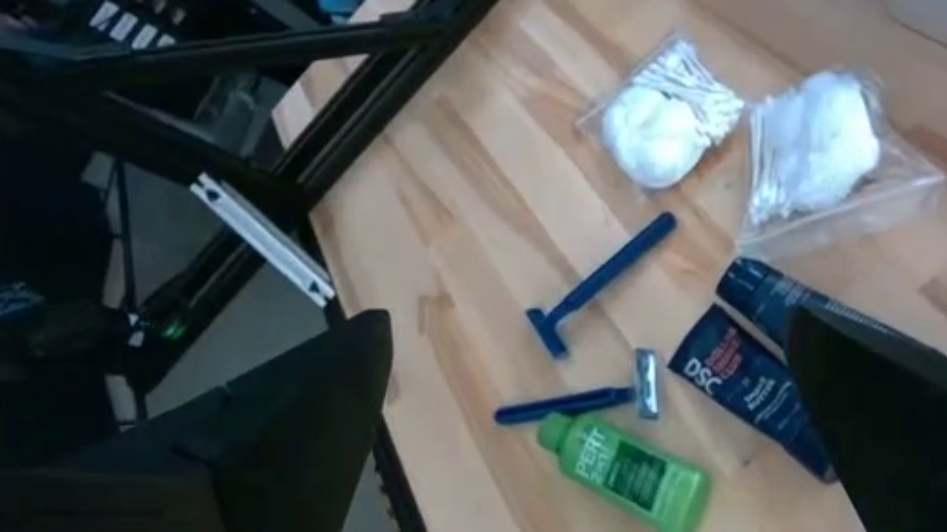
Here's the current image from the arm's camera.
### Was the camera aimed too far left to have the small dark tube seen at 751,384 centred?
yes

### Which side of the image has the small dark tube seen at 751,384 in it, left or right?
right

